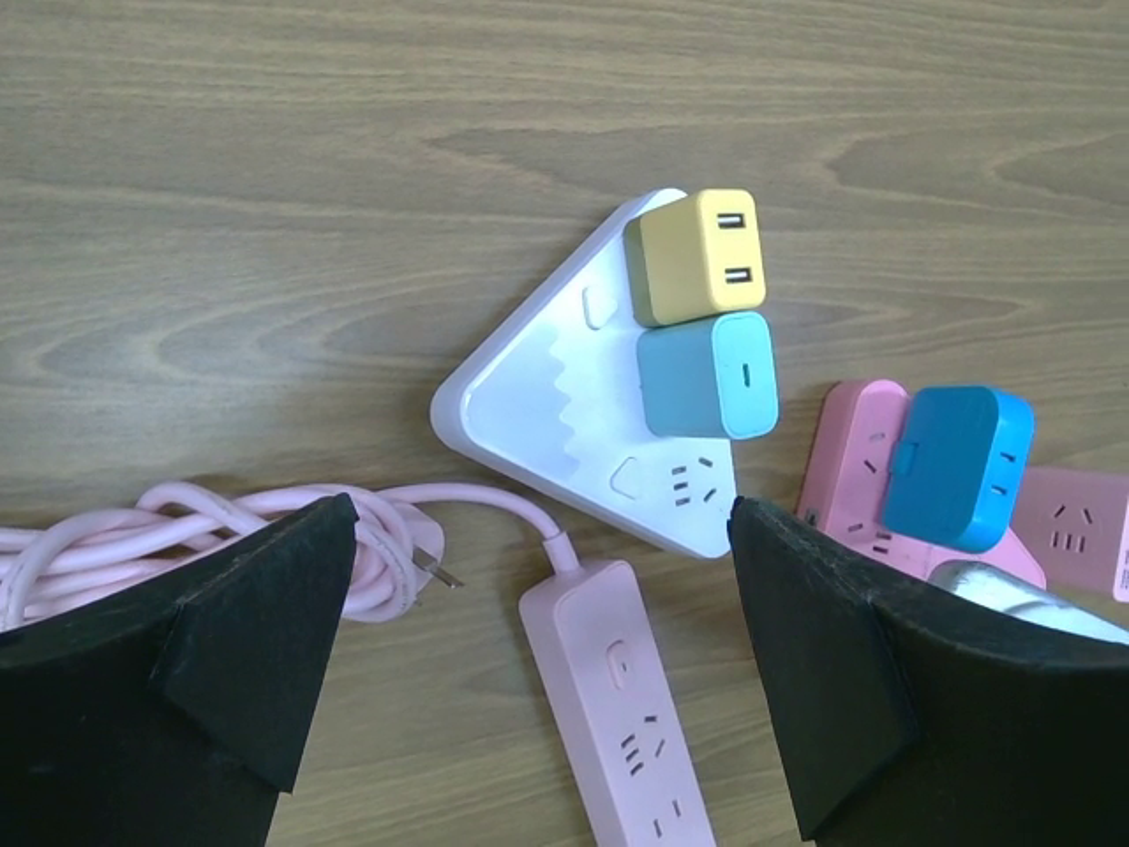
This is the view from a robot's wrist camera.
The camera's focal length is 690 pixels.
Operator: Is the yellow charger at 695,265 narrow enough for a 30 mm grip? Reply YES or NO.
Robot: NO
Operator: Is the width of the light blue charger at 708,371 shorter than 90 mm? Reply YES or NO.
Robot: YES
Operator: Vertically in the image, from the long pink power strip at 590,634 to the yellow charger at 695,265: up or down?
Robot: up
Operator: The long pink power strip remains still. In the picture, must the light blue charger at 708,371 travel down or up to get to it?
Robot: down
